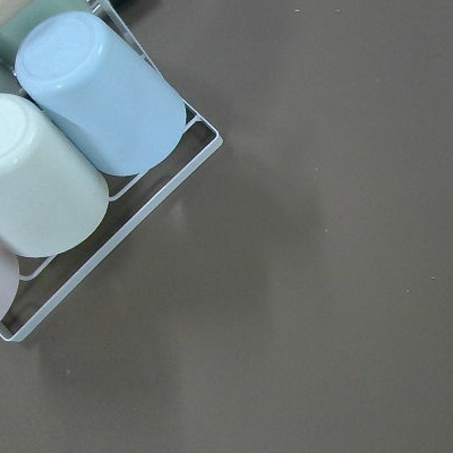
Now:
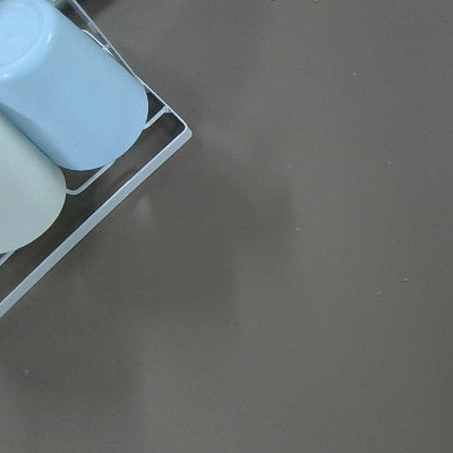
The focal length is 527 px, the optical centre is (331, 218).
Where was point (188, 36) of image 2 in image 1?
[216, 48]
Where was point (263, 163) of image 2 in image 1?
[291, 168]
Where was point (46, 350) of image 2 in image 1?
[87, 351]
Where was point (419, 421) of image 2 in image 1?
[450, 415]
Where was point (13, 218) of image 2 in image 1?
[62, 221]
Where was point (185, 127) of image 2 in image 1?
[216, 135]
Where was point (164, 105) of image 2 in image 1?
[196, 114]
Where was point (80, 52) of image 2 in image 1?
[126, 63]
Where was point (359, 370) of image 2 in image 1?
[390, 366]
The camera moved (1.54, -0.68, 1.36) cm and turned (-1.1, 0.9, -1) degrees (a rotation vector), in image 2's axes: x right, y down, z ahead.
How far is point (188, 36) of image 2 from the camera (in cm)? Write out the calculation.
Match in image 1: (216, 48)
Lens distortion: small
Without the rotation = (216, 48) rotated by (1.1, -0.9, 1) degrees = (210, 34)
Disparity in x = 210 - 188 = 22 px
Pixels from centre = 210 - 331 = -121 px
Depth = (focal length × move right - pixels from centre × move ahead) / disparity = (527 × 1.54 - (-121) × 1.36) / 22 = (811.58 - (-164.56)) / 22 = 976.14 / 22 = 44.4 cm
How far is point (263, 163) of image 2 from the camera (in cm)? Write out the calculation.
Match in image 1: (291, 168)
Lens distortion: small
Without the rotation = (291, 168) rotated by (1.1, -0.9, 1) degrees = (284, 157)
Disparity in x = 284 - 263 = 21 px
Pixels from centre = 284 - 331 = -47 px
Depth = (focal length × move right - pixels from centre × move ahead) / disparity = (527 × 1.54 - (-47) × 1.36) / 21 = (811.58 - (-63.92)) / 21 = 875.5 / 21 = 41.7 cm
